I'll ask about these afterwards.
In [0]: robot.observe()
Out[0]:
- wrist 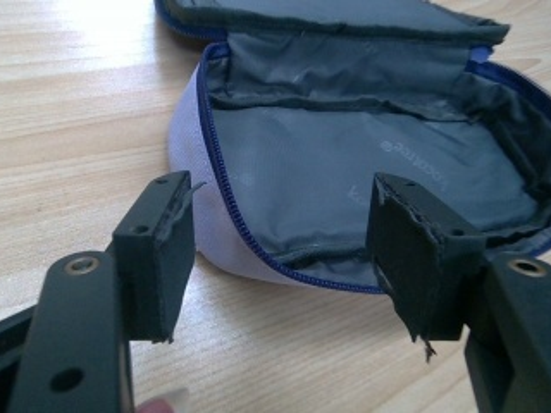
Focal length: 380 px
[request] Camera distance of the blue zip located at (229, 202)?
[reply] 133 millimeters.
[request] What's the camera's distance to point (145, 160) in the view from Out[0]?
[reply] 178 millimeters.
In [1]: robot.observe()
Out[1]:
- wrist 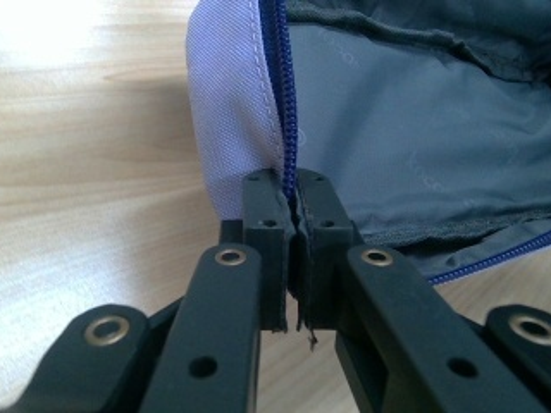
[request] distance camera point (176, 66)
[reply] 251 millimeters.
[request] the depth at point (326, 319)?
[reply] 85 millimeters.
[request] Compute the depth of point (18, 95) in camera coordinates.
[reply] 189 millimeters.
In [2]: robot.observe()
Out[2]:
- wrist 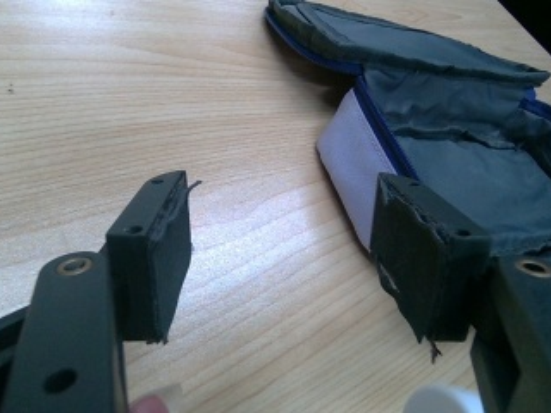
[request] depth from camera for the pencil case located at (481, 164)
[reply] 267 millimeters.
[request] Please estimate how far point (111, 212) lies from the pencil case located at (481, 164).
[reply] 244 millimeters.
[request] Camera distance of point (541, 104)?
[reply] 295 millimeters.
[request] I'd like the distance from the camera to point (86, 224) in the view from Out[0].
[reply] 155 millimeters.
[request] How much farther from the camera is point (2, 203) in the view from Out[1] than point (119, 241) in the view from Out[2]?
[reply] 87 millimeters.
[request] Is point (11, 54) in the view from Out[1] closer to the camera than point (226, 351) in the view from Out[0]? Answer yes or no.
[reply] No.
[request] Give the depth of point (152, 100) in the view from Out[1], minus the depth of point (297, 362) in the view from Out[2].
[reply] 78 millimeters.
